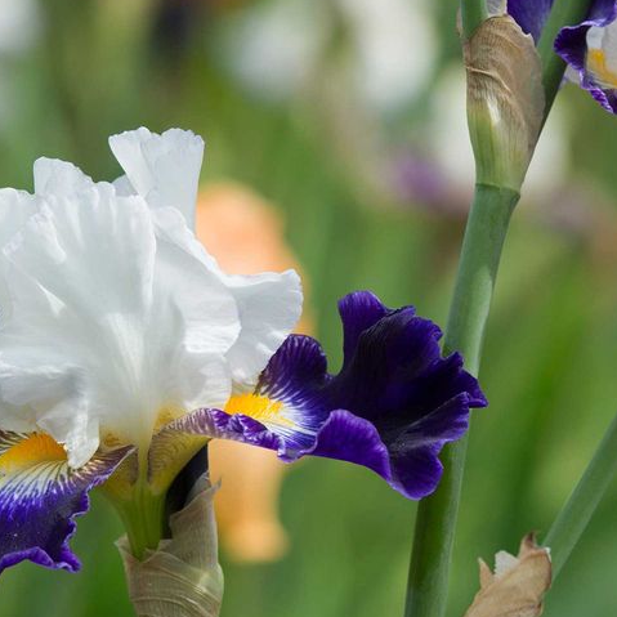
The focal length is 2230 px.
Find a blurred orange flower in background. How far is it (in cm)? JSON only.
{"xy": [242, 464], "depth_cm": 74.0}
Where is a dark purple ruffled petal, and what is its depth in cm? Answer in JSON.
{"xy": [352, 401], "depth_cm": 43.6}
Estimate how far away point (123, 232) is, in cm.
43.2
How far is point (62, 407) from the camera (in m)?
0.438
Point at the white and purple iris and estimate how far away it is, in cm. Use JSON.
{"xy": [110, 396], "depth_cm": 44.2}
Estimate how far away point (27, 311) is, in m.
0.436
